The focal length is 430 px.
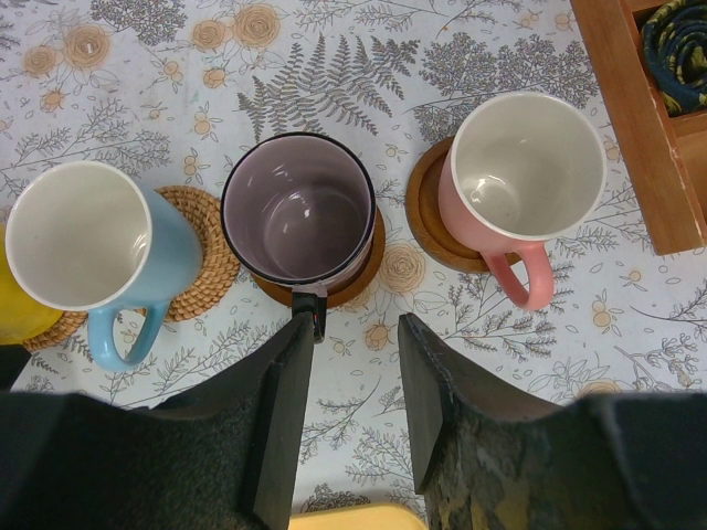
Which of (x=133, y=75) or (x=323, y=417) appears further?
(x=133, y=75)

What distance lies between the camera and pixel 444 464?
0.253ft

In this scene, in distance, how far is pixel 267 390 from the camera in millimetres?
84

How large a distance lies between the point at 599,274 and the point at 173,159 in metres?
0.348

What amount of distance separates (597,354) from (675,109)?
17.9 cm

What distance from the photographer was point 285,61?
35.7cm

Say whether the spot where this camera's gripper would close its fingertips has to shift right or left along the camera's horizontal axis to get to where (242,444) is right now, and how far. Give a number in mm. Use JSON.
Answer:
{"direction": "left", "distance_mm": 16}

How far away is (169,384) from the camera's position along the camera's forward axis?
330 millimetres

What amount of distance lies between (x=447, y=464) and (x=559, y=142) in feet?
0.754

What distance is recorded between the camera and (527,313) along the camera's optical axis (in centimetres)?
32.7

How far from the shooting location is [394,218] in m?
0.339

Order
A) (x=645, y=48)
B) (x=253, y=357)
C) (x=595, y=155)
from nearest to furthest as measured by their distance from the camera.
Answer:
(x=253, y=357), (x=595, y=155), (x=645, y=48)

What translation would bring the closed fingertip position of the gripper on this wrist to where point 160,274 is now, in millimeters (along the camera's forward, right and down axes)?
(106, -116, -16)

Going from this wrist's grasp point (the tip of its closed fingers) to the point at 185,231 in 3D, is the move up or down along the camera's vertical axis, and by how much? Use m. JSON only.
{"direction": "up", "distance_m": 0.045}

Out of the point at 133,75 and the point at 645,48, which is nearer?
the point at 645,48

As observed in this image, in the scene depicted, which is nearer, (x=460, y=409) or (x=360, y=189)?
(x=460, y=409)

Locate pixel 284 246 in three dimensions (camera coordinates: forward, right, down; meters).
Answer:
(0.328, -0.055, -0.018)

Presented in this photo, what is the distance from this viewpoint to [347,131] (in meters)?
0.348

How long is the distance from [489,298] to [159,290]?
23.3cm

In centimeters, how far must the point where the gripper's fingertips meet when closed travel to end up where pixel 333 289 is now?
17.0

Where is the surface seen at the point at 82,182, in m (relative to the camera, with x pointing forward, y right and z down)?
(0.250, -0.160, -0.051)

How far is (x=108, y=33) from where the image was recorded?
1.200 ft

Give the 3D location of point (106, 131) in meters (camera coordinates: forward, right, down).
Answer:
(0.355, -0.208, -0.115)

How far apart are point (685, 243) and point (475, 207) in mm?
144

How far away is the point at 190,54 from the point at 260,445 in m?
0.377

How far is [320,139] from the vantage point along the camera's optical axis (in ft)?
0.816

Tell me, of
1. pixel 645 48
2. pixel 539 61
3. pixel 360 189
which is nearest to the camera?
pixel 360 189
